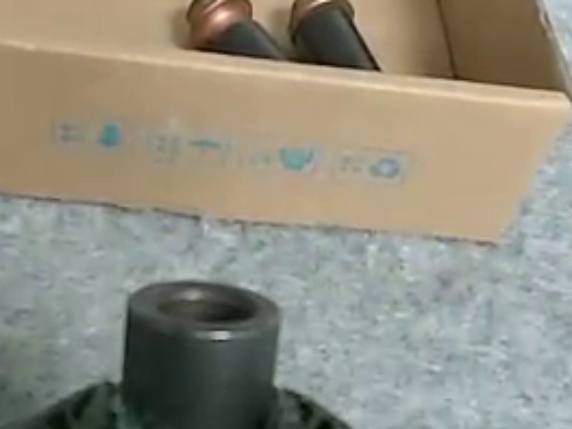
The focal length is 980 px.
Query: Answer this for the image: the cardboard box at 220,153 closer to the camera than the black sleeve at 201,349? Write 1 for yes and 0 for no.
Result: 0
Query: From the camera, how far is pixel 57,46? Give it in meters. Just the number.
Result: 0.206
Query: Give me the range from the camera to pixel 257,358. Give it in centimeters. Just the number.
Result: 12.1
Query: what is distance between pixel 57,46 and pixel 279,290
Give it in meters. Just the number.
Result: 0.078
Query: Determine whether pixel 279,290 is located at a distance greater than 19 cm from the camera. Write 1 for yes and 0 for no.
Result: 1
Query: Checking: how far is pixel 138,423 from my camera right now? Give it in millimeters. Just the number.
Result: 120
